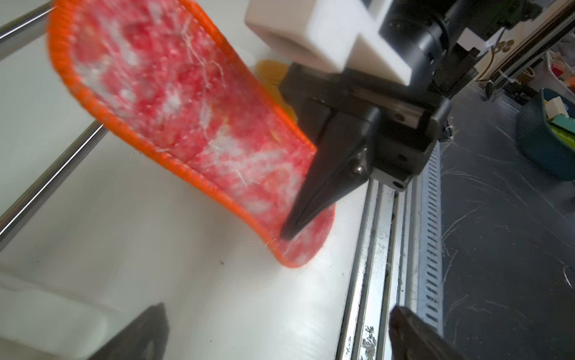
[request] Guess how far point (73, 28) is from the lens.
A. 7 centimetres B. 15 centimetres C. 4 centimetres D. 32 centimetres
[reply] A
[request] How far is point (50, 166) from me, looking through this camera?
A. 49 centimetres B. 12 centimetres C. 25 centimetres
[reply] C
[request] If you stretched a string from point (90, 141) straight to point (212, 158), how long would it be?
A. 25 centimetres B. 77 centimetres C. 37 centimetres D. 53 centimetres
[reply] A
